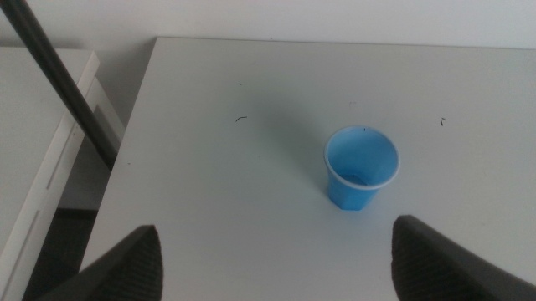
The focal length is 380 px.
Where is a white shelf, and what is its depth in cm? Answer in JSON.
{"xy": [42, 167], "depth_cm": 45.5}
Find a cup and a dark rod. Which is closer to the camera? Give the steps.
Cup: at (360, 167), depth ≈ 42.4 cm
Dark rod: at (58, 84), depth ≈ 35.6 cm
Depths: 35.6 < 42.4
Answer: dark rod
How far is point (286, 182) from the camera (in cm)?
43.9
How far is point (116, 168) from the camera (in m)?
0.46
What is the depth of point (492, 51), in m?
0.56
